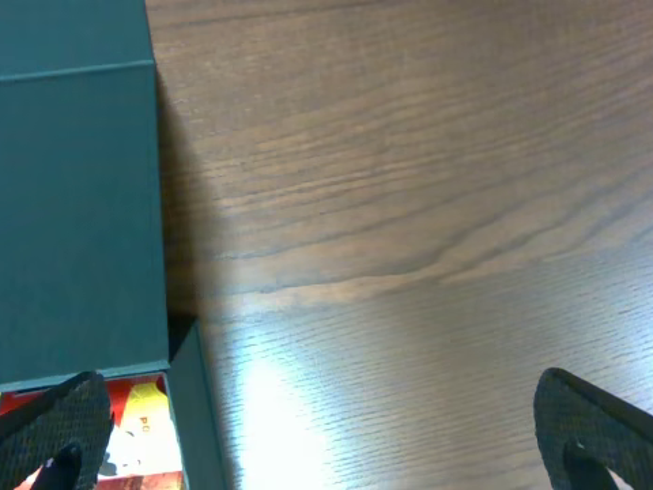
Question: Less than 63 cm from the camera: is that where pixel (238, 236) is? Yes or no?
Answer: Yes.

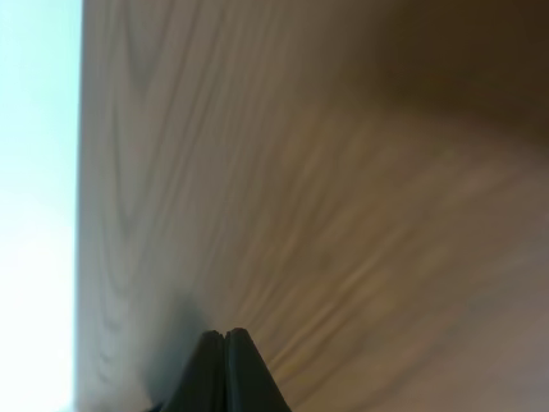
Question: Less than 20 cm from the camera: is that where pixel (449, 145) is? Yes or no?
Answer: Yes.

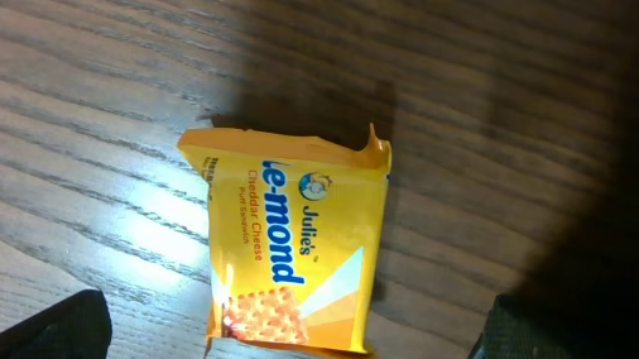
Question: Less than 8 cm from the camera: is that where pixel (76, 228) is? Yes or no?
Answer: No.

